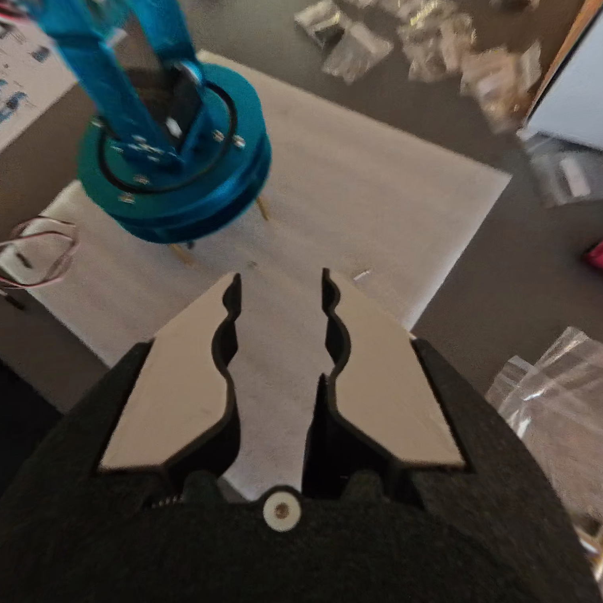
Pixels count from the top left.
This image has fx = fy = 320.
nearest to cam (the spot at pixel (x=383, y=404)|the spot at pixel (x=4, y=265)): The spot at pixel (x=383, y=404).
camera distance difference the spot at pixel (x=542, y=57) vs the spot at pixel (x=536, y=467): 22 cm.
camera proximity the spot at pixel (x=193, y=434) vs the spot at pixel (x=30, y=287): The spot at pixel (x=193, y=434).
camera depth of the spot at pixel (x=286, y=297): 23 cm.
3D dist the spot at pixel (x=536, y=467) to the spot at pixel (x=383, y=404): 3 cm.
